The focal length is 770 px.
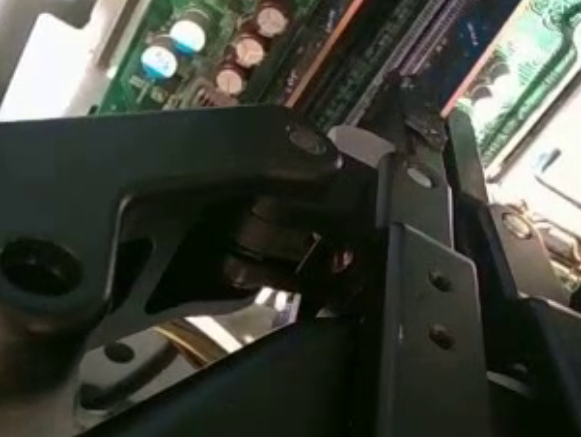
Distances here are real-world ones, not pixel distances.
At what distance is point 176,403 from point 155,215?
0.093ft

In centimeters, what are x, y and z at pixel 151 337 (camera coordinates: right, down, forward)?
(-4.4, 3.8, 25.6)

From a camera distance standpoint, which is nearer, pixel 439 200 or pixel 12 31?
pixel 439 200

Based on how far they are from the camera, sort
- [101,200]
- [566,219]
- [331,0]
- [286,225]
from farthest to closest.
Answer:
[566,219]
[331,0]
[286,225]
[101,200]

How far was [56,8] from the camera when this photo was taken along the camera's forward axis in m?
0.198

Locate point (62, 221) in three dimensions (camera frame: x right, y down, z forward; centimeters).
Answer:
(-2.2, 0.0, 8.0)

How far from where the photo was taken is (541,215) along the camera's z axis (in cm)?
19.7

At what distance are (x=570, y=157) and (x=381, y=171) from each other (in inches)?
3.43

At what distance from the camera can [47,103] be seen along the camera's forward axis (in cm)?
20.3

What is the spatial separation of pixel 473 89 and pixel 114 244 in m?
0.123

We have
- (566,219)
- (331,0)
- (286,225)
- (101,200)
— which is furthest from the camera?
(566,219)

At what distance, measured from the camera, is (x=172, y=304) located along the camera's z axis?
0.355 ft

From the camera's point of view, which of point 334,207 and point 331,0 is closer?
point 334,207

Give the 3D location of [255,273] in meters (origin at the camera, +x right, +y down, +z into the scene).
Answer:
(-0.005, 0.008, 0.111)

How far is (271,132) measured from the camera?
0.359ft

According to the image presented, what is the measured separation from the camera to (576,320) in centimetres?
9.7

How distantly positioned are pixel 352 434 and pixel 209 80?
0.121m

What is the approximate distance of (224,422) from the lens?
0.234 feet

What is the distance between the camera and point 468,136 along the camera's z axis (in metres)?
0.149

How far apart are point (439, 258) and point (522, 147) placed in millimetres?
99

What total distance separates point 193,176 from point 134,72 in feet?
0.334

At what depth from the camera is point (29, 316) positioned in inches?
2.75

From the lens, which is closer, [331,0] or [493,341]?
[493,341]
